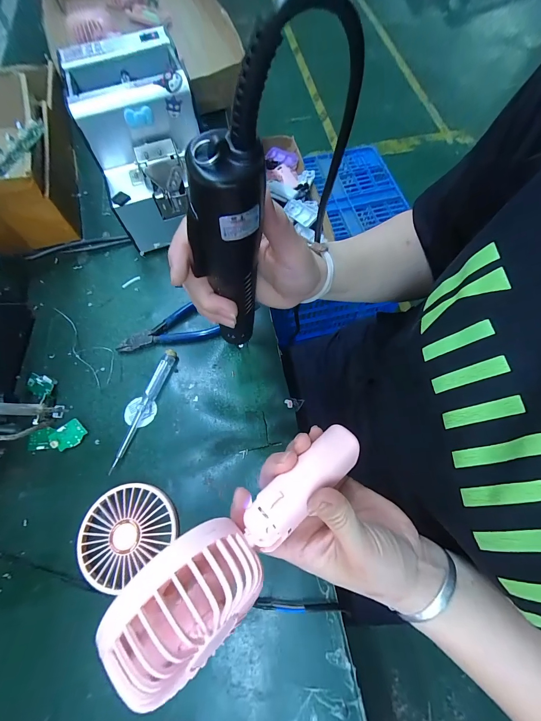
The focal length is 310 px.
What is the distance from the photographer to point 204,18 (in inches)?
23.82

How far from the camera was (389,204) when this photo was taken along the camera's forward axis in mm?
914

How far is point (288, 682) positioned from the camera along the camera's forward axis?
249 millimetres

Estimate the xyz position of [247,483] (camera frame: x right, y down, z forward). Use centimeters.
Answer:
(-2.3, 12.3, 30.5)

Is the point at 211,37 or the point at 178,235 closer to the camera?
the point at 178,235

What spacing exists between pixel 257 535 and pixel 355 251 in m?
0.27

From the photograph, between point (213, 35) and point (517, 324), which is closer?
point (517, 324)

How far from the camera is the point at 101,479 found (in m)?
0.30

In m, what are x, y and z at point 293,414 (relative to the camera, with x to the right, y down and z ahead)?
(0.025, 0.059, 0.334)

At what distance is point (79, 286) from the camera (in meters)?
0.39

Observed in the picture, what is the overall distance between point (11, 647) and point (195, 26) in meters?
1.00

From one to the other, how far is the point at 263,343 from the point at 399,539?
0.770 ft

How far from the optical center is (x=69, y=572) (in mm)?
279

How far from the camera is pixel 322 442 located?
21.6 centimetres

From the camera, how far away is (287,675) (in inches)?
9.86

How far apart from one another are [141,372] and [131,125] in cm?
26.4

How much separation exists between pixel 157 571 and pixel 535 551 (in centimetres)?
20.6

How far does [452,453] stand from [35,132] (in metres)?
0.52

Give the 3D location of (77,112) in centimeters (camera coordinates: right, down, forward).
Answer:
(-18.9, -24.4, 30.0)

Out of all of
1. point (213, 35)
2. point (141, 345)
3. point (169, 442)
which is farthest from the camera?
point (213, 35)

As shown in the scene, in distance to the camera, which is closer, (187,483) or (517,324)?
(517,324)

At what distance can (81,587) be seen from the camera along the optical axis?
0.27 metres

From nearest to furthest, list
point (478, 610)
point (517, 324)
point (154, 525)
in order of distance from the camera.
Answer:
point (517, 324) → point (478, 610) → point (154, 525)
